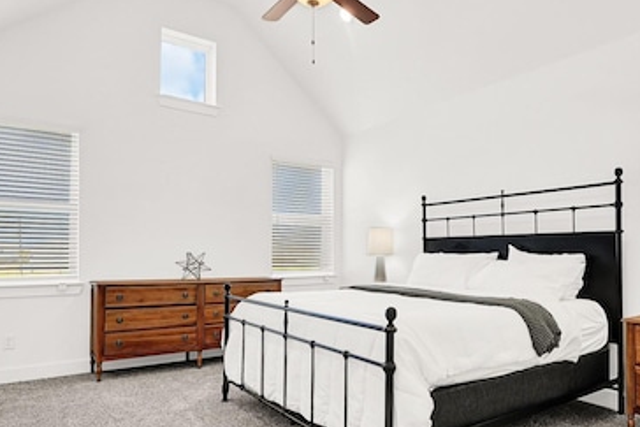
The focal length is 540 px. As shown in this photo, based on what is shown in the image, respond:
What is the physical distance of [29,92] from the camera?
16.1ft

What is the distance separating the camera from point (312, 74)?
607 centimetres

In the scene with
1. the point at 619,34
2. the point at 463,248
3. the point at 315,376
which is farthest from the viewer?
the point at 463,248

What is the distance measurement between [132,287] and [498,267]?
9.97 ft

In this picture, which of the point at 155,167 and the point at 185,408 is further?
the point at 155,167

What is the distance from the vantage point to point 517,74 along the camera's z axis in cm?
441

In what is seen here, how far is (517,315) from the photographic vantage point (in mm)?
2871

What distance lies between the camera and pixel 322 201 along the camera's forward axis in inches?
258

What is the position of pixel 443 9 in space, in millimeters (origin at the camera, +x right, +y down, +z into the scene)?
(1000, -1611, 4311)

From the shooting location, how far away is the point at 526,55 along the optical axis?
4220 millimetres

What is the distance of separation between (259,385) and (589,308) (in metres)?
2.24

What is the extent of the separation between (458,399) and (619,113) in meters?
2.44

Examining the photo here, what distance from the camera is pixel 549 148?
162 inches

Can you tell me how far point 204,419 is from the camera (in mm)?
3497

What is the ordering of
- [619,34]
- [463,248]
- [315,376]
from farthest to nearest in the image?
[463,248] → [619,34] → [315,376]

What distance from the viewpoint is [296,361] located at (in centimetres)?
306

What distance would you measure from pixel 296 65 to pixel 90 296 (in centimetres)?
319

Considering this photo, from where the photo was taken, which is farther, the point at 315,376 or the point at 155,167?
the point at 155,167

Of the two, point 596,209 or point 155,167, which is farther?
point 155,167

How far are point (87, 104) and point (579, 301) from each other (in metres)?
4.47

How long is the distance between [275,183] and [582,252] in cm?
350

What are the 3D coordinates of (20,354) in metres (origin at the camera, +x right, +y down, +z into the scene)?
(-2.50, 1.20, 4.69)

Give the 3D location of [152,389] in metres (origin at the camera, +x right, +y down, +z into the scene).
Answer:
(-1.32, 1.41, 4.31)
